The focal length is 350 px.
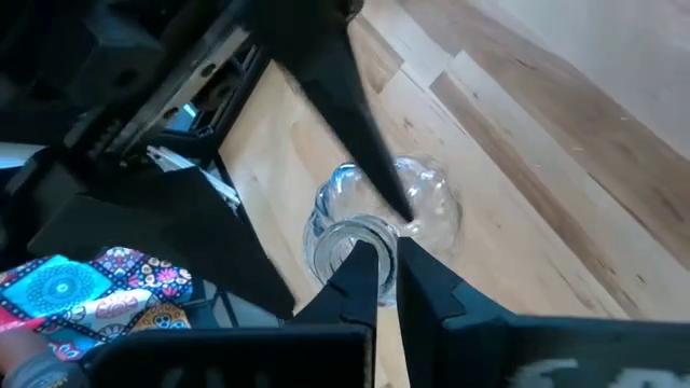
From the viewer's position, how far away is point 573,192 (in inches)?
10.15

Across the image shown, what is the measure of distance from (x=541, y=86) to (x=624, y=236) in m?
0.12

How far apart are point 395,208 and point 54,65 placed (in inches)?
3.94

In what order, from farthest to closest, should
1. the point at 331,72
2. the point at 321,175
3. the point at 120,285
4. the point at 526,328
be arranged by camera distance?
1. the point at 120,285
2. the point at 321,175
3. the point at 331,72
4. the point at 526,328

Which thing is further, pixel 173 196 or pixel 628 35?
pixel 628 35

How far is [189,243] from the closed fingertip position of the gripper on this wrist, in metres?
0.07

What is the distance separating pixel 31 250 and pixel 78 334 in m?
2.07

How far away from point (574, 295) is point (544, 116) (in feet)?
0.45

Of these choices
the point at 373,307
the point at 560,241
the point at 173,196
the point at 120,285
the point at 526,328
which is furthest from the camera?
the point at 120,285

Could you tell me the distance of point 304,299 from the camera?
443mm

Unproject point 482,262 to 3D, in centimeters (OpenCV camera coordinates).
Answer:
(11.2, 5.9, 30.0)

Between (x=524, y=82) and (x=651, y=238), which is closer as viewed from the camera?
(x=651, y=238)

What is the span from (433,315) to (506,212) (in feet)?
0.83

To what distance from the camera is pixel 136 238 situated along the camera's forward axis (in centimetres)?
11.3

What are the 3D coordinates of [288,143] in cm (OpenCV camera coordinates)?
(-8.4, -6.7, 46.5)

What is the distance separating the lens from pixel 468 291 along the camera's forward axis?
7.1 centimetres

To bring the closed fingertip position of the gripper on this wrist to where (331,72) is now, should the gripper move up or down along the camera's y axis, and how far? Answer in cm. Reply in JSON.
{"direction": "up", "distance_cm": 5.1}

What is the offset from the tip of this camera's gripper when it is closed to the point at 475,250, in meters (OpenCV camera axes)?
(0.098, 0.031, 0.195)

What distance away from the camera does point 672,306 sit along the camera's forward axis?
223 millimetres

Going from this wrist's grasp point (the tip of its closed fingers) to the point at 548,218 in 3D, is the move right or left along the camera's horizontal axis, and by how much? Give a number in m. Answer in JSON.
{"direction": "right", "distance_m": 0.141}

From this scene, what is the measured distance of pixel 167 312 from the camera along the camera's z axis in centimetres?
195.2

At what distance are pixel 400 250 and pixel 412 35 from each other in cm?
30.9

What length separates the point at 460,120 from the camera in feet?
1.03

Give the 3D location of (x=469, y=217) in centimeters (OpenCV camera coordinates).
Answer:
(10.4, 2.0, 30.8)

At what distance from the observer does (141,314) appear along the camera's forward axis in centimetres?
185.5

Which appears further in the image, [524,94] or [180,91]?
[524,94]

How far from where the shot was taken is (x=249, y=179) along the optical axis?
52.4 centimetres
